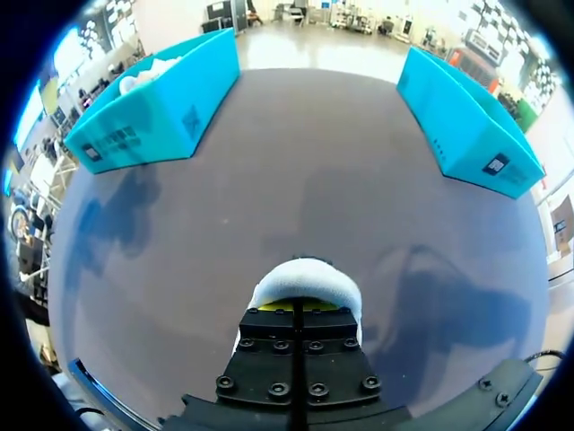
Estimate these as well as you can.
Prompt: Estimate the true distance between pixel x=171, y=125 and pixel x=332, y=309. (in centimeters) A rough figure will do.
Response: Approx. 27cm

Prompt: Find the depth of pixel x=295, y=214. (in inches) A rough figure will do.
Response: Approx. 8in

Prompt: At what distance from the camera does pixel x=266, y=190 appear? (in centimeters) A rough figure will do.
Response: Approx. 22cm

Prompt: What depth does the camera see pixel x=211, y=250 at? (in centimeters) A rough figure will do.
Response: Approx. 19cm

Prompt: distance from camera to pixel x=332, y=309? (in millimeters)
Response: Approx. 84mm

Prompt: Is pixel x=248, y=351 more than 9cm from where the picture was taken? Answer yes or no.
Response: No

